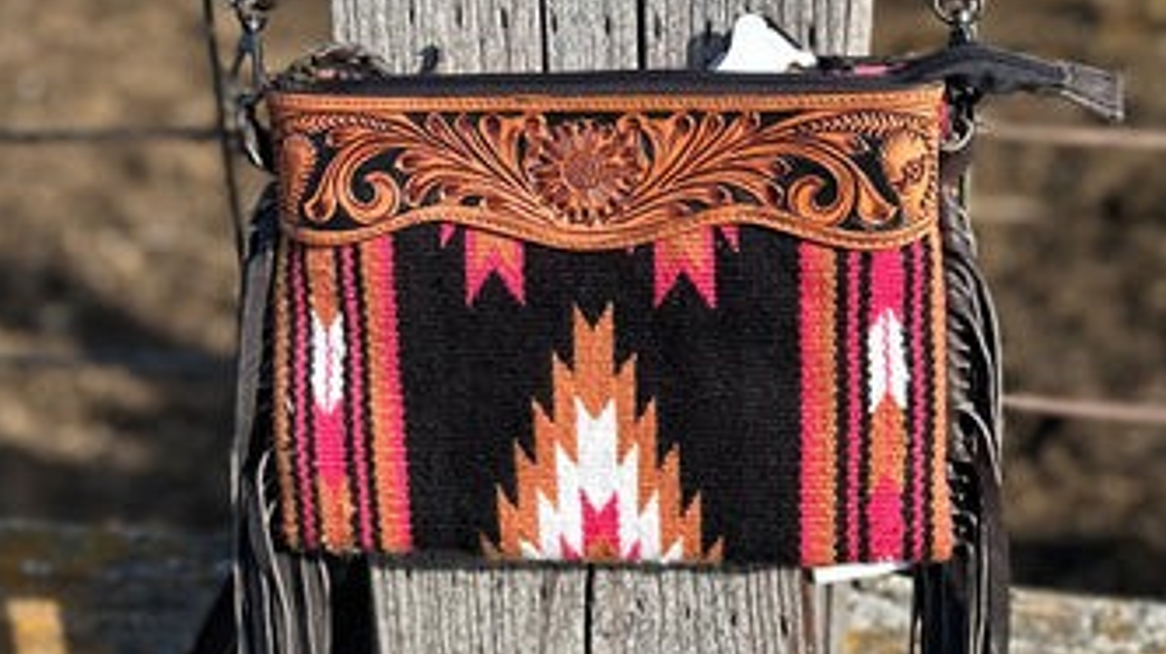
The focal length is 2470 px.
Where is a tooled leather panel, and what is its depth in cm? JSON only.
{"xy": [604, 166], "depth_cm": 85.4}
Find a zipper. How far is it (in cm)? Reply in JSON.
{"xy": [768, 85], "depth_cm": 83.7}
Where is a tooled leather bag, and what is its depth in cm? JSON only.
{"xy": [632, 368], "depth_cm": 87.8}
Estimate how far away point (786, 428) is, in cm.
87.8
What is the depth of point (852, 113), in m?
0.84
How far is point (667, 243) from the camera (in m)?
0.86
